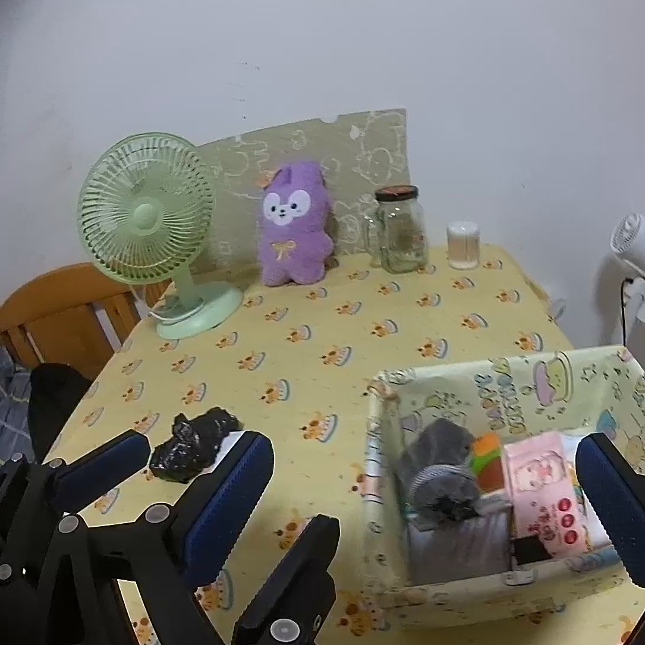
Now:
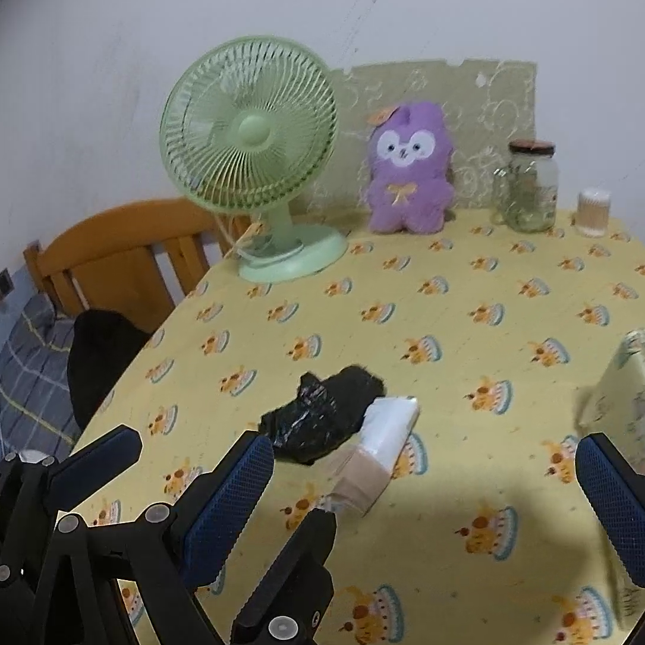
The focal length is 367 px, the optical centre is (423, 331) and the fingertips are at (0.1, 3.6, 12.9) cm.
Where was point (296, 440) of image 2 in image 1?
[172, 464]
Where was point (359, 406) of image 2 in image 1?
[217, 438]
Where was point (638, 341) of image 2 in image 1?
[381, 381]
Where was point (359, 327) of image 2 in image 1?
[235, 374]
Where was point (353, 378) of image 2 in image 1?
[214, 417]
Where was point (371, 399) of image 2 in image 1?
[226, 433]
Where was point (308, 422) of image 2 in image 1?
[179, 451]
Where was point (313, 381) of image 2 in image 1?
[183, 420]
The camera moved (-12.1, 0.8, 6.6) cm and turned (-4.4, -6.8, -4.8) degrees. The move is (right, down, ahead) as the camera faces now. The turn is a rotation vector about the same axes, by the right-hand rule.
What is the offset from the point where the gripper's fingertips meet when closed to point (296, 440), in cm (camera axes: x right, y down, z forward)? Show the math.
Same point in image 1: (172, 464)
Lens distortion: too large to triangulate
Estimated depth: about 23.5 cm
Right of the camera: about -8.7 cm
Down from the camera: about 7.6 cm
From the fingertips = (right, down, depth) - fingertips = (-8.7, 7.6, 23.5) - (0.1, 3.6, 12.9) = (-8.8, 4.0, 10.6) cm
If I closed now, would that point be between the fingertips? no
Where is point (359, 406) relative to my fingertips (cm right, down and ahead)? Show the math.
Same point in image 1: (217, 438)
Lens distortion: too large to triangulate
Estimated depth: about 26.4 cm
Right of the camera = (x - centre x) * depth / focal length = (359 - 423) * 26.4 / 367 = -4.6 cm
Down from the camera = (y - centre y) * depth / focal length = (406 - 331) * 26.4 / 367 = 5.4 cm
From the fingertips = (right, down, depth) - fingertips = (-4.6, 5.4, 26.4) - (0.1, 3.6, 12.9) = (-4.7, 1.8, 13.5) cm
If I closed now, would that point be between the fingertips? no
